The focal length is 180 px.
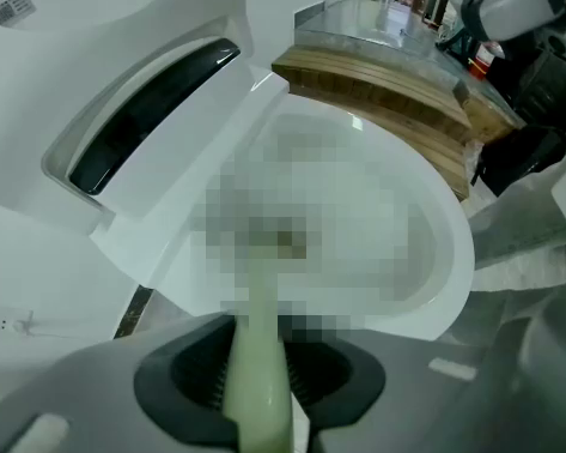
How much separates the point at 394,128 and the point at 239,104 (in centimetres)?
77.5

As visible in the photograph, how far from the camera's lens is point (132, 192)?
0.487ft

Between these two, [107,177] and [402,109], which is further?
[402,109]

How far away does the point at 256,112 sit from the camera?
25.3cm

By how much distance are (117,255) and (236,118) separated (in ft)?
0.804

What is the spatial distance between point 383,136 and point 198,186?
307mm

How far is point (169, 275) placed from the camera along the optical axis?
0.191m

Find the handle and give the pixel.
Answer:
(260,397)

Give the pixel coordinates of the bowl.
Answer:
(408, 246)

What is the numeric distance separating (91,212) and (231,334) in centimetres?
17.9

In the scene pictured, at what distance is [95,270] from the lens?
0.297m

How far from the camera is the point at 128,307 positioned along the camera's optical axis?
438 mm

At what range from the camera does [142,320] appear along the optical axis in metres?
0.507

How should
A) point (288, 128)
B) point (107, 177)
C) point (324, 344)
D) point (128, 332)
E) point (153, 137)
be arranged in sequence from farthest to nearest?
point (128, 332) > point (288, 128) > point (153, 137) > point (107, 177) > point (324, 344)

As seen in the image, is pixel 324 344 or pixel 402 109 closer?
pixel 324 344

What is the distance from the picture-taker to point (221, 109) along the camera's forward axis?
8.43 inches

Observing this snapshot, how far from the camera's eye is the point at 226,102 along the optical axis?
21.7 cm

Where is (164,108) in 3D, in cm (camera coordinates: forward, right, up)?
(14.9, -12.4, 13.0)

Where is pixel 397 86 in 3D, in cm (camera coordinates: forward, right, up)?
(67.1, 56.2, 64.4)
